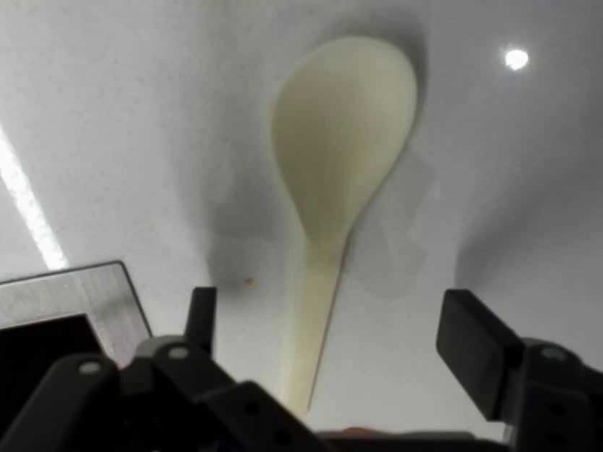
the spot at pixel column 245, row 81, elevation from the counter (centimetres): 0.0
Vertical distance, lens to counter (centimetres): 13.2
